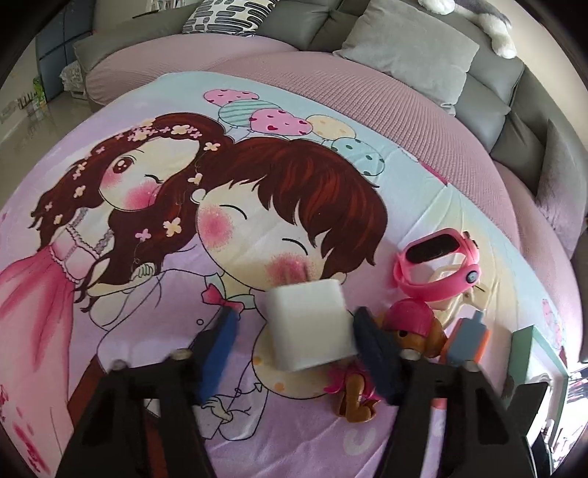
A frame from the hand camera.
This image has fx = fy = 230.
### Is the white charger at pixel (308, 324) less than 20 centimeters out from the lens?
yes

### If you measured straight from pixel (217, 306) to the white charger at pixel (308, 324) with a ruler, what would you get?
Around 5.3 centimeters.

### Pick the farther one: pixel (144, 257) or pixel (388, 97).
Looks like pixel (388, 97).

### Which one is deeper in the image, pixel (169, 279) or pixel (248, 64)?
It would be pixel (248, 64).

